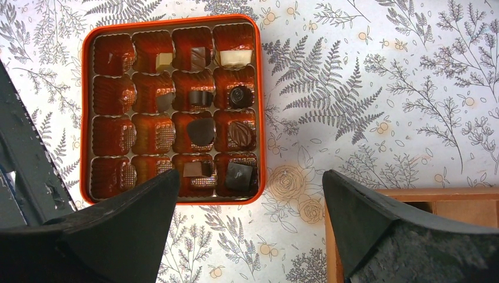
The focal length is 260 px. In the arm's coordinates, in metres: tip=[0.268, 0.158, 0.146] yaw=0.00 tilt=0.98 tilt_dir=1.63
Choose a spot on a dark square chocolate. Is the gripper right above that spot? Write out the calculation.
Dark square chocolate: at (239, 171)
Spot straight below the gripper: (261, 173)
Error right in the image ≈ -0.025 m
Error up in the image ≈ 0.002 m
Image right, in the arm's axes = (cos(yaw), sin(yaw)) = (cos(0.00), sin(0.00)) = (1.000, 0.000)
Image up, in the arm's axes = (-sin(yaw), cos(yaw)) = (0.000, 1.000)
Move = error right × image right + error up × image up = -0.025 × (1.000, 0.000) + 0.002 × (0.000, 1.000) = (-0.025, 0.002) m
New position = tip + move = (0.268, 0.158) + (-0.025, 0.002) = (0.243, 0.160) m
Length of the move = √((-0.025)² + 0.002²) = 0.025 m
Lined up (within 0.02 m)? 0.025 ≥ 0.02, so no
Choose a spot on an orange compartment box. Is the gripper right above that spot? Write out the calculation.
Orange compartment box: at (146, 68)
Spot straight below the gripper: (261, 173)
Error right in the image ≈ -0.130 m
Error up in the image ≈ 0.118 m
Image right, in the arm's axes = (cos(yaw), sin(yaw)) = (cos(0.00), sin(0.00)) = (1.000, 0.000)
Image up, in the arm's axes = (-sin(yaw), cos(yaw)) = (0.000, 1.000)
Move = error right × image right + error up × image up = -0.130 × (1.000, 0.000) + 0.118 × (0.000, 1.000) = (-0.130, 0.118) m
New position = tip + move = (0.268, 0.158) + (-0.130, 0.118) = (0.138, 0.276) m
Length of the move = √((-0.130)² + 0.118²) = 0.176 m
Lined up (within 0.02 m)? 0.176 ≥ 0.02, so no
